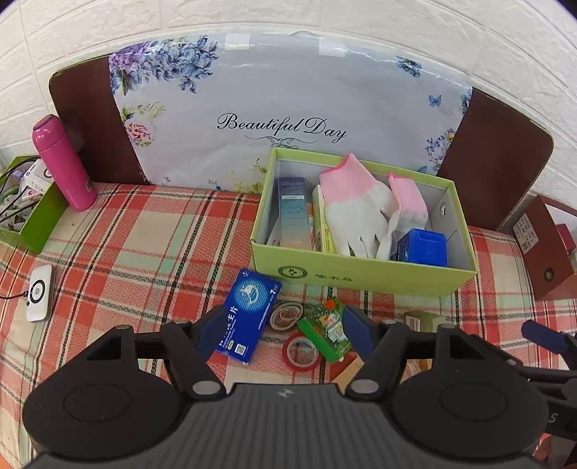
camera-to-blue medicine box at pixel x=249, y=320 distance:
0.302 m
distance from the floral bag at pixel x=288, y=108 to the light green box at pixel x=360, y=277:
0.228 m
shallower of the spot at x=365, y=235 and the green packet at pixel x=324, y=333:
The green packet at pixel x=324, y=333
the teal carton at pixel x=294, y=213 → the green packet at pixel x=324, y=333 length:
0.163 m
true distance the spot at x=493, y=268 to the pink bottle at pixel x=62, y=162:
0.772 m
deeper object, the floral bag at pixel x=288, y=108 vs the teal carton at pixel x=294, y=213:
The teal carton
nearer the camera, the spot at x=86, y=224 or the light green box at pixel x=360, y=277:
The light green box at pixel x=360, y=277
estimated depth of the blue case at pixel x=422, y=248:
0.297 m
